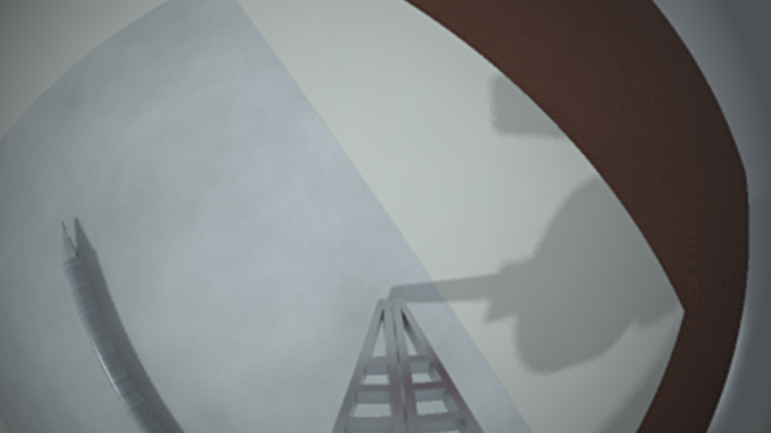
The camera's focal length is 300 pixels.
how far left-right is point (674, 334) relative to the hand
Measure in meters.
0.256 meters to the right.
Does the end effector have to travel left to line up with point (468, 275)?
Nope.
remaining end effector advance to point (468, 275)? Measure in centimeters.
Around 1.5 centimeters.
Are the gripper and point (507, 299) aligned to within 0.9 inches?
Nope.
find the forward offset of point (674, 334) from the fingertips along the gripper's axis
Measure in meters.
Around 0.012 meters.
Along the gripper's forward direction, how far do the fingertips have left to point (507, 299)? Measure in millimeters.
Around 12 millimeters.
